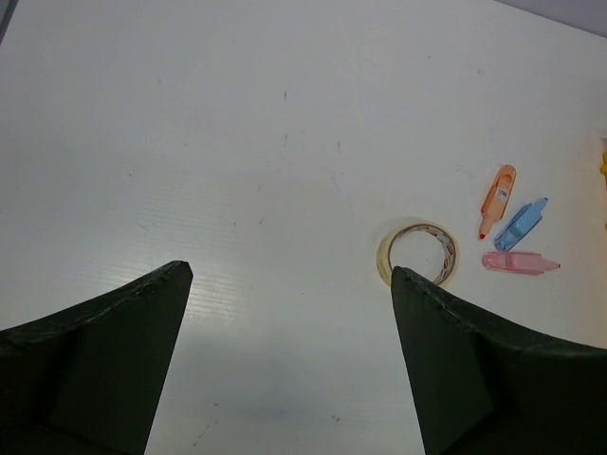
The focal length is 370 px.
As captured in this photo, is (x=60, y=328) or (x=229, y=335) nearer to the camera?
(x=60, y=328)

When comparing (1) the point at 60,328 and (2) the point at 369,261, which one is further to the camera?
(2) the point at 369,261

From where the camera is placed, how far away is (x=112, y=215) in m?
0.362

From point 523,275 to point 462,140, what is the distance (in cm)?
18.9

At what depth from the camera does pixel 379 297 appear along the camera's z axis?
0.410 meters

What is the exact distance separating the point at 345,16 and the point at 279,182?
26.0 cm

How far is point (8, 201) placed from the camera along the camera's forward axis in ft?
1.122

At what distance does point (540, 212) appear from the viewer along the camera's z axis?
0.482 metres

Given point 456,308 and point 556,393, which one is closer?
point 556,393

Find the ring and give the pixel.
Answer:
[417,253]

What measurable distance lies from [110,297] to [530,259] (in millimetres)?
492

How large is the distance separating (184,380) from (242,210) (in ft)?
0.571

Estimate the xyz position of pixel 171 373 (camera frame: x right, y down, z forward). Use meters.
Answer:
(-0.122, 0.131, 0.342)

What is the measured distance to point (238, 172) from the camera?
15.89 inches

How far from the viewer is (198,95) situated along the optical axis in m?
0.414

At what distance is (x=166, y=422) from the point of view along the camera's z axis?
0.332 meters

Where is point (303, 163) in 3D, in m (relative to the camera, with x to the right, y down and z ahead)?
(-0.001, -0.077, 0.426)

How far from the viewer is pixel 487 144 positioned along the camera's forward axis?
0.500 m
